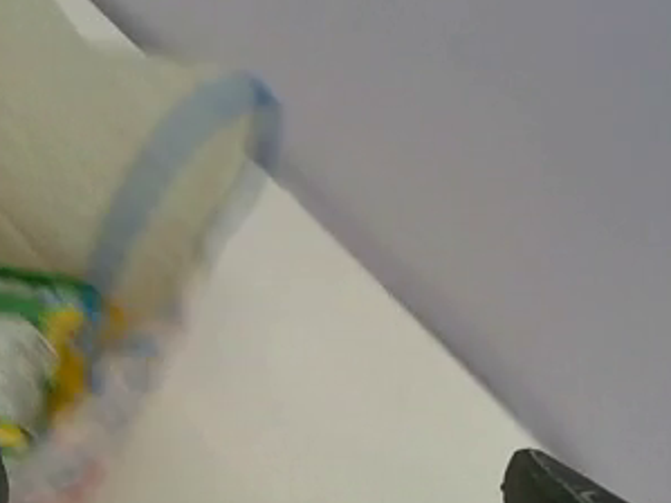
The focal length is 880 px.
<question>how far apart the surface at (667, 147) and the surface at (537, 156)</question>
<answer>Looks like 8.8 centimetres.</answer>
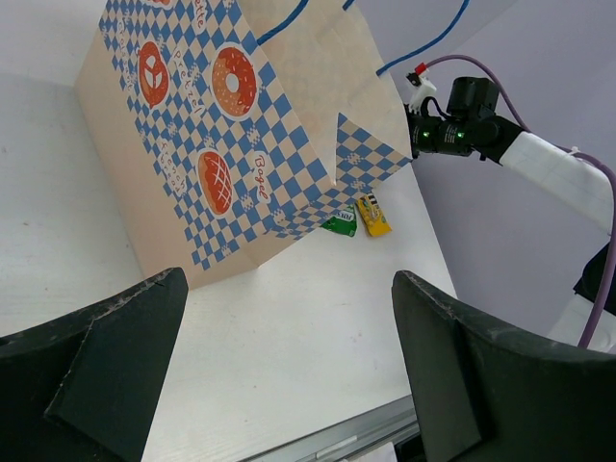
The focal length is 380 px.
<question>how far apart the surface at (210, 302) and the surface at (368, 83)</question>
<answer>Looks like 29.9 centimetres.</answer>
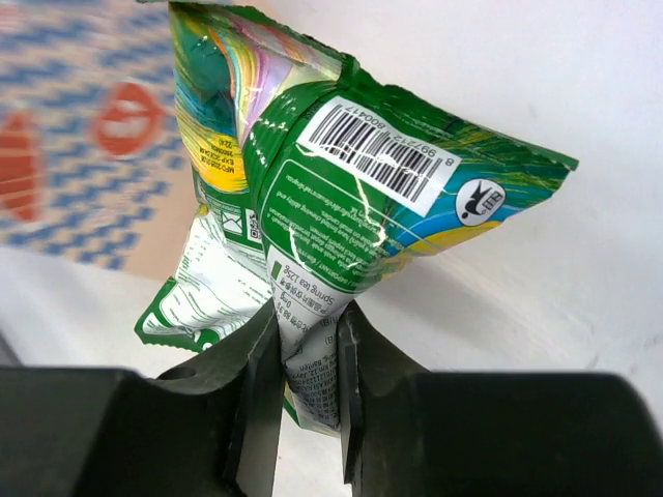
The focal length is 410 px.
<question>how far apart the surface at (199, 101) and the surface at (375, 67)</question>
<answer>Looks like 30.2 centimetres.</answer>
